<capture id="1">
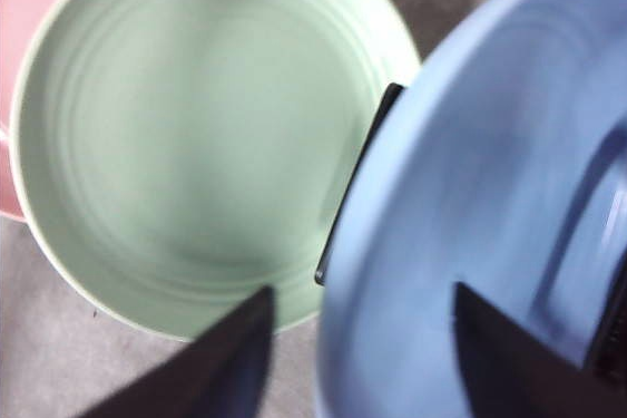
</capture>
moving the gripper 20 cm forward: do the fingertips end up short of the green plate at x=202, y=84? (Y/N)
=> N
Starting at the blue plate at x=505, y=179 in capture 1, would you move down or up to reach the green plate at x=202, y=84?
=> up
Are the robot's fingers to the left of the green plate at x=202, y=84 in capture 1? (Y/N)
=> N
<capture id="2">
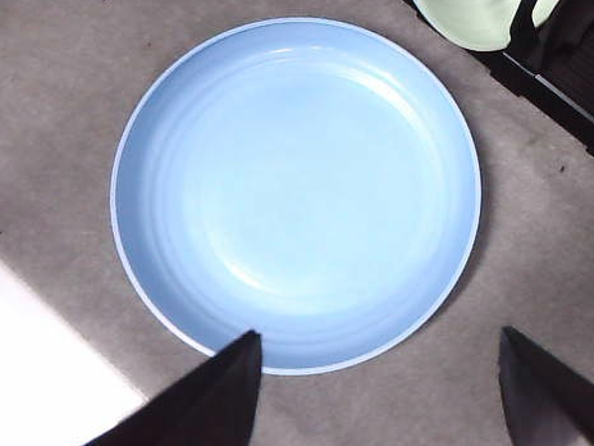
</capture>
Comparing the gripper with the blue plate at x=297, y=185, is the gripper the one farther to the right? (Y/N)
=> Y
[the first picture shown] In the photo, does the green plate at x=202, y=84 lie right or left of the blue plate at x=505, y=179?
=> left
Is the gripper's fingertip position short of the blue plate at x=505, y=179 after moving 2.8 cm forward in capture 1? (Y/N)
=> Y
